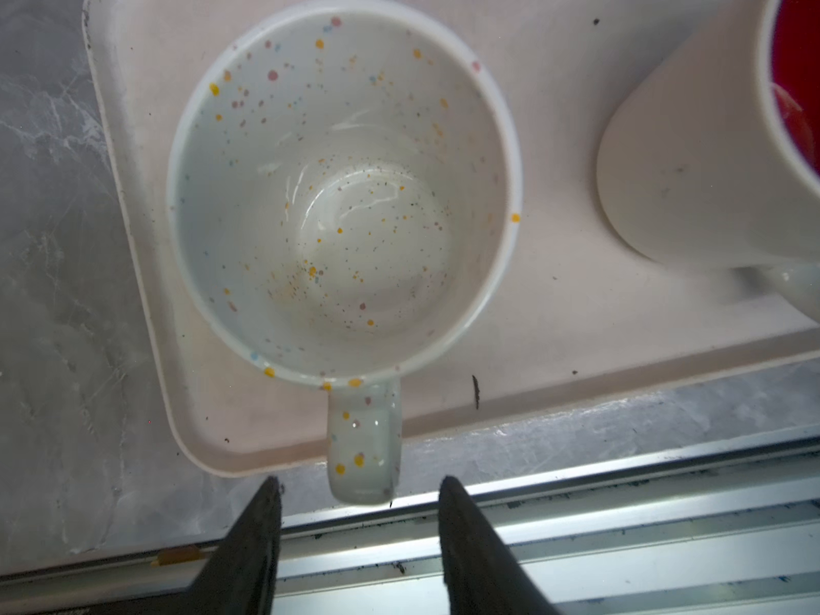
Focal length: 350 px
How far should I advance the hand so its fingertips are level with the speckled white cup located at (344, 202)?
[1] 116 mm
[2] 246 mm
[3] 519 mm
1

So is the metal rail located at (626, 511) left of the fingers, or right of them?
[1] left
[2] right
2

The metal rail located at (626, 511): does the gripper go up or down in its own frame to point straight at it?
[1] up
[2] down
2

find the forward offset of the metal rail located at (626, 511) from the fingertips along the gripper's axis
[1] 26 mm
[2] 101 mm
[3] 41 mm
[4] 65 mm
3

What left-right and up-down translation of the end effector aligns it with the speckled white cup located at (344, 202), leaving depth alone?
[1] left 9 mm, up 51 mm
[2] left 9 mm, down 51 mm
1

